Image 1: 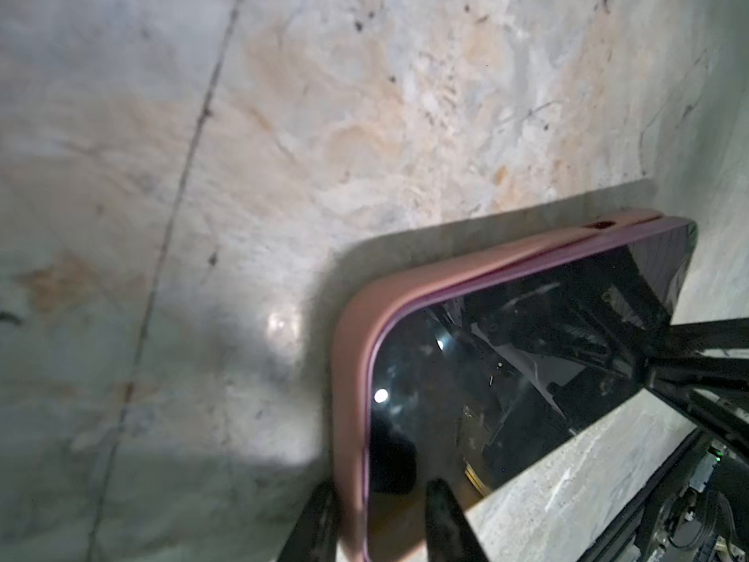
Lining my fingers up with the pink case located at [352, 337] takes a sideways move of 0.4 cm left.
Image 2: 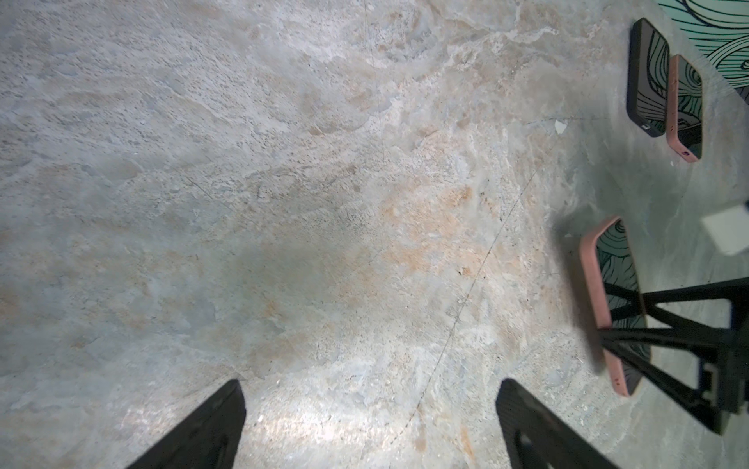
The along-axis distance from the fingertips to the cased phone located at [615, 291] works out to 12.7 cm.
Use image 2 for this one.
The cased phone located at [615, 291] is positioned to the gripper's right.
